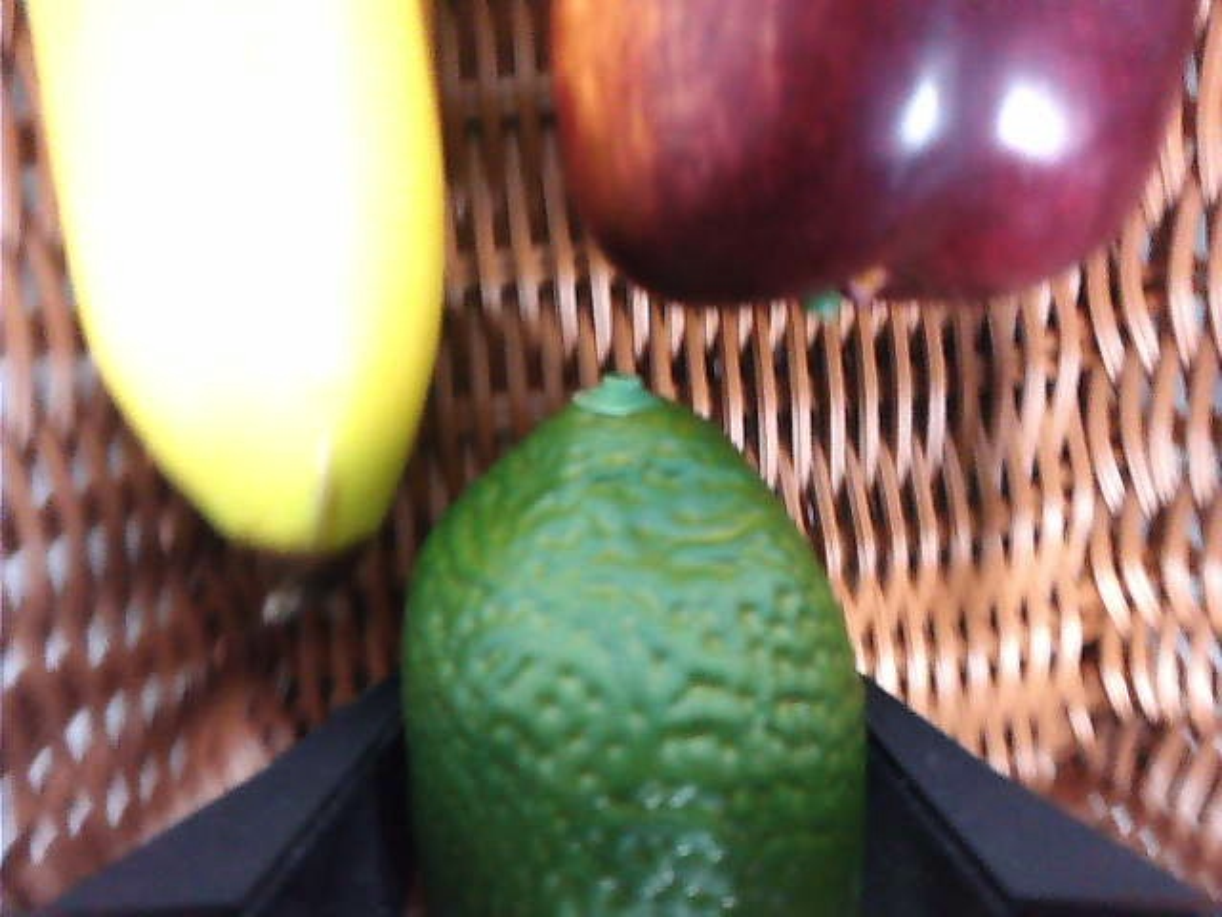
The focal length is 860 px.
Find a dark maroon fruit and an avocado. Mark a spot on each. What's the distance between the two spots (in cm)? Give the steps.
Dark maroon fruit: pixel (877, 134), depth ≈ 7.6 cm
Avocado: pixel (629, 650), depth ≈ 7.6 cm
Offset in the image plane ≈ 5.0 cm
Depth offset = 7.6 − 7.6 = 0.0 cm
Distance = √(offset in the image plane² + depth offset²) = √(5.0² + 0.0²) = 5.0 cm
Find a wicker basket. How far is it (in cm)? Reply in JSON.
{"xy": [1012, 574], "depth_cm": 14.1}
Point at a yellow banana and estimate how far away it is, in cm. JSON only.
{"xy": [249, 251], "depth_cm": 8.9}
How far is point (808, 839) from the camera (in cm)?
7.8
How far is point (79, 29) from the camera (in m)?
0.084
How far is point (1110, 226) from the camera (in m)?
0.086
